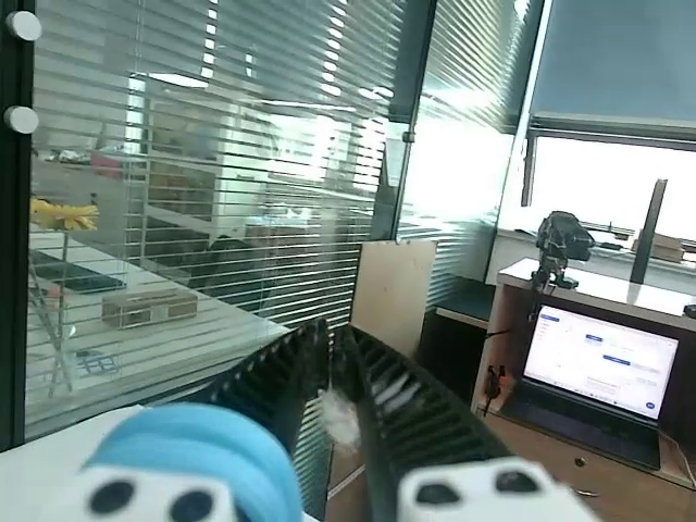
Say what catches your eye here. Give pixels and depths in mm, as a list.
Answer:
- open laptop (604,371): 1250 mm

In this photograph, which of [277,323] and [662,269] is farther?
[662,269]

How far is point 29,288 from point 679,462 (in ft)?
4.148

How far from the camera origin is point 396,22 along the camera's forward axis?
115.4 cm

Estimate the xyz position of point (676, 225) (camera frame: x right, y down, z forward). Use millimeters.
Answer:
(1260, -141, 1942)

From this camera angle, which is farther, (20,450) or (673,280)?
(673,280)

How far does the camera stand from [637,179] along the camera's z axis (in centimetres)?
199.0

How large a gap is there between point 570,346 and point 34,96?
4.073 ft

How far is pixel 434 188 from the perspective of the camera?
1498 millimetres

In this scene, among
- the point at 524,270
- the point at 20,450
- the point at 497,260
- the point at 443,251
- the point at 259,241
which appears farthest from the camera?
the point at 497,260

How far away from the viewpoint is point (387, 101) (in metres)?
1.199

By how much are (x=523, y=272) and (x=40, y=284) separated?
0.981 meters

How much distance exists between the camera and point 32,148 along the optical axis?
58.9cm

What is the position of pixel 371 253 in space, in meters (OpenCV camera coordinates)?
(0.034, -0.019, 1.235)

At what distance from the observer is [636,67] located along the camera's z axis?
183.5 cm

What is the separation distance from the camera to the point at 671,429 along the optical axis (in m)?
1.190

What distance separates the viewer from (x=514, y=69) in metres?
1.821

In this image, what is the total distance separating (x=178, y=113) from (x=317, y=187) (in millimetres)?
360
